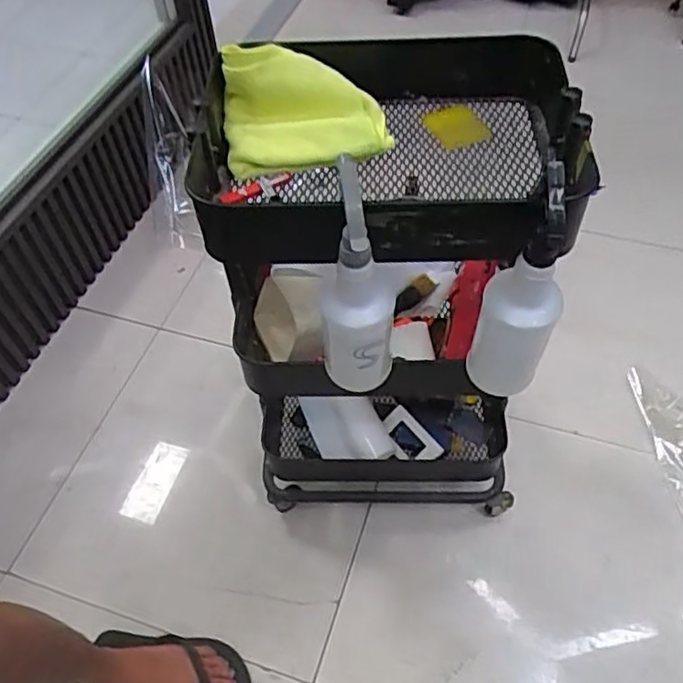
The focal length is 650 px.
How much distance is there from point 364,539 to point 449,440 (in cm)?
24.6

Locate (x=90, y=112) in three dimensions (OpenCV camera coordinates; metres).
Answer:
(-0.644, -0.588, 1.675)

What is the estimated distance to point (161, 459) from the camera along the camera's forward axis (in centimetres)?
133.4

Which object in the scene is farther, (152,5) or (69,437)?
(152,5)

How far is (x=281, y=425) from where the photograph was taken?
122.8cm

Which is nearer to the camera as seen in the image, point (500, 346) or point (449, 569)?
point (500, 346)

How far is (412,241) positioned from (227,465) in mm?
787

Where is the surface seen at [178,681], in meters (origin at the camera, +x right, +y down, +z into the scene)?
(-0.252, 0.525, 1.008)

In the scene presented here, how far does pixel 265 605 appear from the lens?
114.9 centimetres

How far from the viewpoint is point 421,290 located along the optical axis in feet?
3.275

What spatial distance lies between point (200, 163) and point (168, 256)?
3.248 ft

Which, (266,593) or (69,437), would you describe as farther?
(69,437)

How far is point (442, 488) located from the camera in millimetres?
1158

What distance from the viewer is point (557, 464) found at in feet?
4.329

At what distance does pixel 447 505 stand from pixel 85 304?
976 millimetres

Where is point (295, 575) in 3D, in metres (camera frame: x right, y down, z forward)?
(-0.084, 0.423, 1.183)

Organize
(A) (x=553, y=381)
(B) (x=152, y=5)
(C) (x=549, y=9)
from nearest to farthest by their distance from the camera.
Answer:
(A) (x=553, y=381) → (B) (x=152, y=5) → (C) (x=549, y=9)

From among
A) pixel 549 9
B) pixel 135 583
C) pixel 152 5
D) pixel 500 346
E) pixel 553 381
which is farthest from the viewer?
pixel 549 9

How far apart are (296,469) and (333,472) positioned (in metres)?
0.066

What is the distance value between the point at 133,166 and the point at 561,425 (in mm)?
1205

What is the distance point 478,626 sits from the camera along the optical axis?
1.134 metres

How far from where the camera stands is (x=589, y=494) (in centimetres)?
128.1

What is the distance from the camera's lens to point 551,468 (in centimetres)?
131.6
